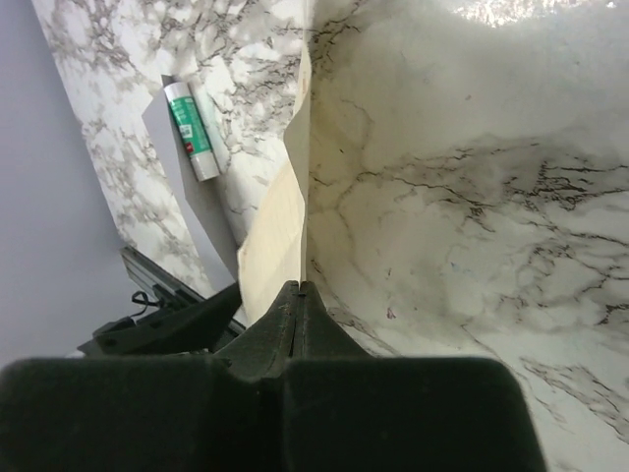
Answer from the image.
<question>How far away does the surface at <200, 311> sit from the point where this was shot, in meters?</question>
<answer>~0.290 meters.</answer>
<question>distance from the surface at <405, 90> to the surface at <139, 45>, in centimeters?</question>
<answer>~31.7 centimeters.</answer>
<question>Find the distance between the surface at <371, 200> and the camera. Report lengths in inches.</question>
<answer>~8.7 inches.</answer>
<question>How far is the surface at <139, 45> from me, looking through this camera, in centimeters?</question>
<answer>~37.6 centimeters.</answer>
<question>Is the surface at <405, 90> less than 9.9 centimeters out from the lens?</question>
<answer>No.</answer>
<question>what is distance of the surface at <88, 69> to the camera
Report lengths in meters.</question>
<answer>~0.523 meters.</answer>
